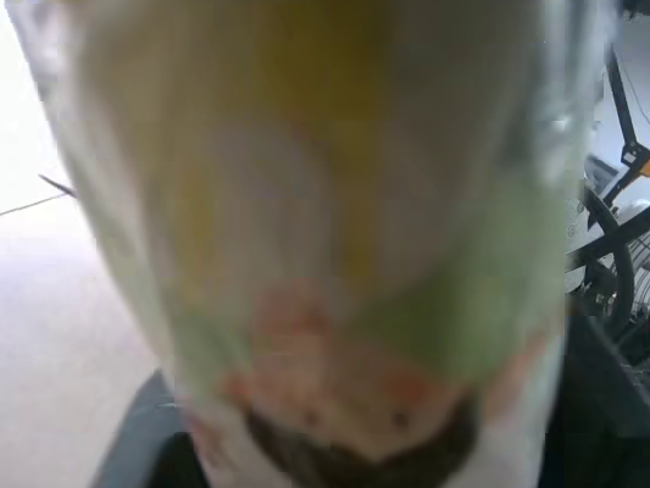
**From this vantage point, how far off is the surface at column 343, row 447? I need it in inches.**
2.4 inches

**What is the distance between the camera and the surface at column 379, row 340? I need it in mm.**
54 millimetres

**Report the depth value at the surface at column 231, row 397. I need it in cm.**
6.1 centimetres

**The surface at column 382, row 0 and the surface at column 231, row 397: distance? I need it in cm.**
4.8 centimetres

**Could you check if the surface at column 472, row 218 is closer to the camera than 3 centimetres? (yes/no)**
no

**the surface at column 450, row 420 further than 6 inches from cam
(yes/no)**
no

